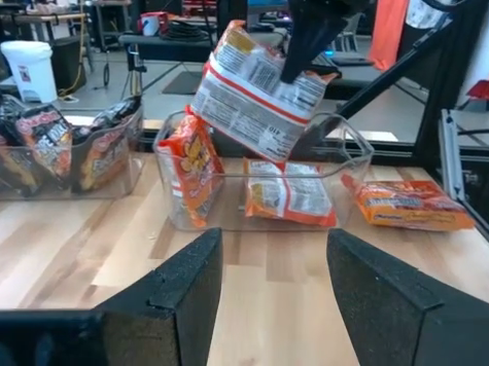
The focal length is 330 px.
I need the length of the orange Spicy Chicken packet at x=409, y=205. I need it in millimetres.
123 mm
